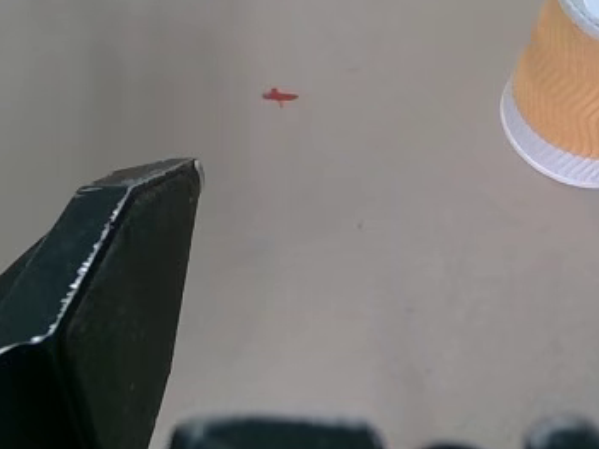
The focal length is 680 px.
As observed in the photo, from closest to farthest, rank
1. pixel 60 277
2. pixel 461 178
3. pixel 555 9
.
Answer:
1. pixel 60 277
2. pixel 555 9
3. pixel 461 178

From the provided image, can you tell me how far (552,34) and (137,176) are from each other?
0.662 ft

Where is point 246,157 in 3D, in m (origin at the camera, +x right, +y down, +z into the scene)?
(-0.023, -0.030, 0.298)

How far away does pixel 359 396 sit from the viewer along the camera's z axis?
9.80 inches

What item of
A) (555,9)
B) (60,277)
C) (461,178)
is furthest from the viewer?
(461,178)

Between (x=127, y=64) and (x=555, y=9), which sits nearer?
(x=555, y=9)

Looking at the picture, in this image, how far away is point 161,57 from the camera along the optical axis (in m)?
0.328

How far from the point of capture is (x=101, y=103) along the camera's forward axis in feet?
1.044

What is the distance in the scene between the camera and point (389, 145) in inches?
11.62

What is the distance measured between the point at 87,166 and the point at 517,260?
188 millimetres

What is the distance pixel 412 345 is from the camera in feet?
0.838

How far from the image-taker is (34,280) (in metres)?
0.066

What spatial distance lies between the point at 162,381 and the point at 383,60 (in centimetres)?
25.6

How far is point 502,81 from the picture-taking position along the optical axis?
12.00 inches

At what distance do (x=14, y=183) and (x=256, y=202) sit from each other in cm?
10.7

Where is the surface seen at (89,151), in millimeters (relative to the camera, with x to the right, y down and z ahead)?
(-93, -33, 307)

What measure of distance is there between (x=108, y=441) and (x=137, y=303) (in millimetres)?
14

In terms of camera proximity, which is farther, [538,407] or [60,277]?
[538,407]

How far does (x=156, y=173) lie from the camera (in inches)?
3.48

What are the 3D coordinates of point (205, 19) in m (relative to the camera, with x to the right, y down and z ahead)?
(-0.047, -0.104, 0.337)

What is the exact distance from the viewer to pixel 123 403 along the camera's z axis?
2.89 inches

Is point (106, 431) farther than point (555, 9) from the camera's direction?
No

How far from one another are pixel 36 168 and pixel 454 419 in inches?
8.05
